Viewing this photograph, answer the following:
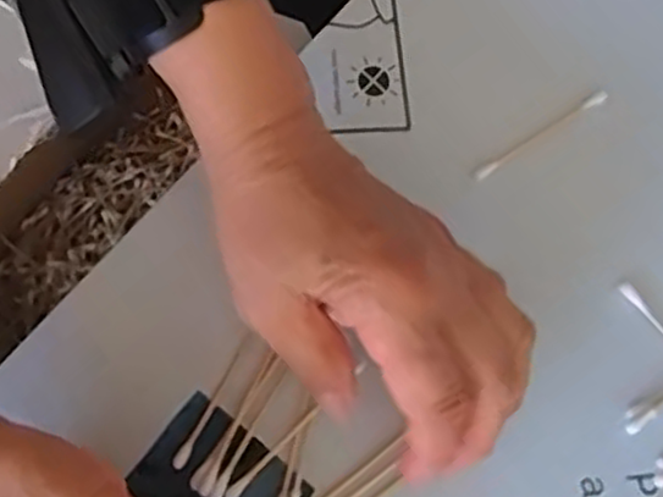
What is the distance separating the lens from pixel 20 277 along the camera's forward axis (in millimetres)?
722

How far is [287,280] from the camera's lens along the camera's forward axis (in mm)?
273

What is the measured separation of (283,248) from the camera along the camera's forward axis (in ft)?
0.895

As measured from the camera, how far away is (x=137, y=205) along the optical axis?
0.738 metres

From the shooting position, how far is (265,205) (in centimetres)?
27.5

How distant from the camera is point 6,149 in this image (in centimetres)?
78.9

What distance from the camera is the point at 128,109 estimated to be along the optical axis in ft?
2.562

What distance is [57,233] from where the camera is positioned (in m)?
0.724

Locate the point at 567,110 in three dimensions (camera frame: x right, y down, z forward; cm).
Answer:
(10.3, -6.3, 37.6)

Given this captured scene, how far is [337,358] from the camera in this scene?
0.969ft
